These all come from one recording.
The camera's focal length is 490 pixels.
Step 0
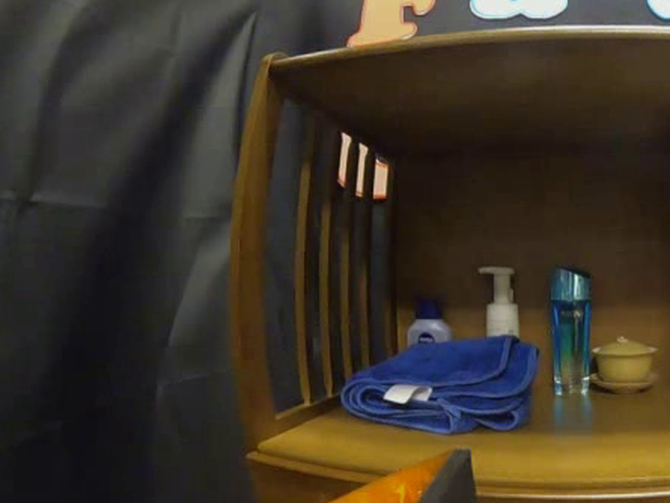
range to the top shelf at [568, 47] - 35.9 centimeters
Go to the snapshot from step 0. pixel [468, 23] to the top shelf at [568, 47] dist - 91.4 centimeters
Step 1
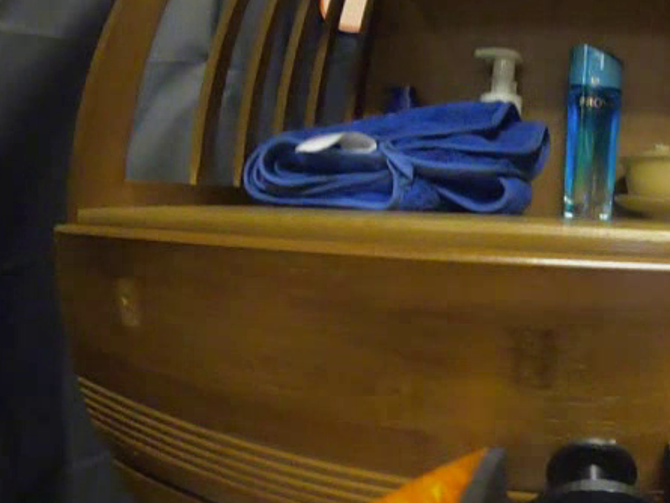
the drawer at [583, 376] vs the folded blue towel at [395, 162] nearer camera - The drawer
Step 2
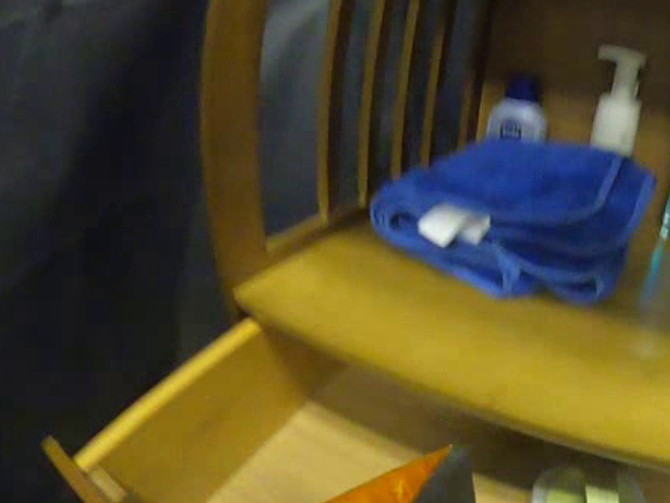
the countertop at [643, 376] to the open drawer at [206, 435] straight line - 29.2 centimeters
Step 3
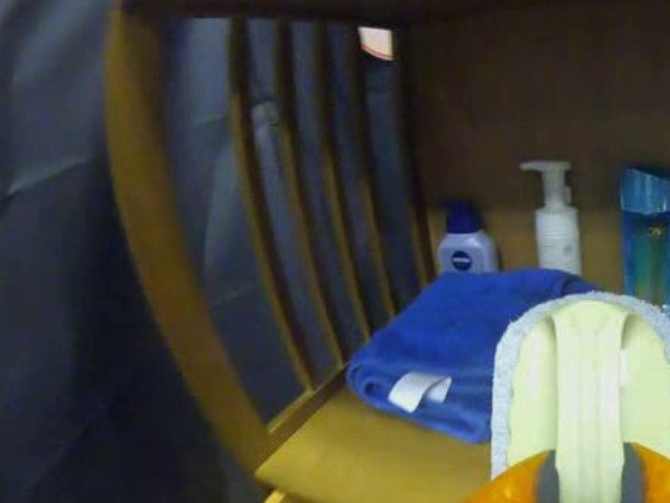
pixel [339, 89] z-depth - 46.6 centimeters
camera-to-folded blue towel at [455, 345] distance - 37.1 centimeters
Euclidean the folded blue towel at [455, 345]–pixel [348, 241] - 16.7 centimeters
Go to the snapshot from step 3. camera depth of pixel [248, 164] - 38.8 centimeters
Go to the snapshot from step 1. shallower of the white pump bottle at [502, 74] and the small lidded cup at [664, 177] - The small lidded cup
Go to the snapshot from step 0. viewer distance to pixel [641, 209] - 60.0 centimeters
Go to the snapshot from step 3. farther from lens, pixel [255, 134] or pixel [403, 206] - Pixel [403, 206]
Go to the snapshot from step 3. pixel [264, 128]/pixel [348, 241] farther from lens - Pixel [348, 241]
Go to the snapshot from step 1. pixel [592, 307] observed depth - 12.8 centimeters
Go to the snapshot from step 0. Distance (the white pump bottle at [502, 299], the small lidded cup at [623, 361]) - 19.6 centimeters
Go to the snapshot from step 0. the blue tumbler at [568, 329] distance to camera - 58.6 centimeters
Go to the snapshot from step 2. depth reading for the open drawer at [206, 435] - 32.1 centimeters
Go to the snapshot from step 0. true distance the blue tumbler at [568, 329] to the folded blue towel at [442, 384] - 22.8 centimeters
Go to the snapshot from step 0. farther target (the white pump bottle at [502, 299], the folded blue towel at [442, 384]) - The white pump bottle
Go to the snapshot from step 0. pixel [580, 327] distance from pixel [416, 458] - 33.3 centimeters
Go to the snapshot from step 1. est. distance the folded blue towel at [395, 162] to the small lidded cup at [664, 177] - 25.6 centimeters
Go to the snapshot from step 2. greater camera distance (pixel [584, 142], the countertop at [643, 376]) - Pixel [584, 142]
